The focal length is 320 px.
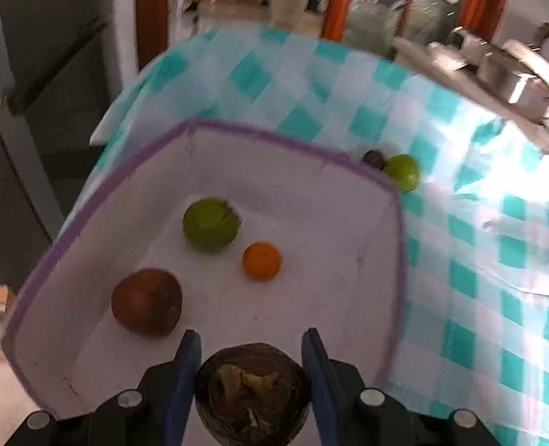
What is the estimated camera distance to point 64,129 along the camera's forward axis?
1.920 feet

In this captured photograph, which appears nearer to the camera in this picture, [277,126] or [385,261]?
[385,261]

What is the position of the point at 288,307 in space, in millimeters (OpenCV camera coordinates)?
(16, 88, 327)

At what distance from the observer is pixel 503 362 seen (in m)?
0.323

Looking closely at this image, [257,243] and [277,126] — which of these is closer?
[257,243]

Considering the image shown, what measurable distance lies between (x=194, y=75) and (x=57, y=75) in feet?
1.412

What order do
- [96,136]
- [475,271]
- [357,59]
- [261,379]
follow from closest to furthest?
[261,379]
[96,136]
[475,271]
[357,59]

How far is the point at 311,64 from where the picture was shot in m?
0.526

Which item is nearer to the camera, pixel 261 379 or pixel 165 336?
pixel 261 379

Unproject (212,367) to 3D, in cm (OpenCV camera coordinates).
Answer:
(-2.0, 4.7, 9.6)

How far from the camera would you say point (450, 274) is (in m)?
0.408

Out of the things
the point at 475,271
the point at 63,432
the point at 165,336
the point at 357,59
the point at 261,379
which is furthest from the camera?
the point at 357,59

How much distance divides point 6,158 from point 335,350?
2.096 feet

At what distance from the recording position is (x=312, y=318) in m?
0.322

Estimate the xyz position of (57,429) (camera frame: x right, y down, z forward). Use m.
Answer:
(-0.056, 0.052, 0.054)

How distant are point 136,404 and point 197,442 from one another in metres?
0.212

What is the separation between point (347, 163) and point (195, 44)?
0.744 feet

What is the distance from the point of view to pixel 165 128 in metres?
0.338

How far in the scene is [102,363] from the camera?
0.248 metres

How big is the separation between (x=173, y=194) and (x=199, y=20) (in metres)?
4.313

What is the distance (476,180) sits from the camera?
1.699 feet

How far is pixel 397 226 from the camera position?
0.284m

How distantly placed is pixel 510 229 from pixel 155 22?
4.194 ft
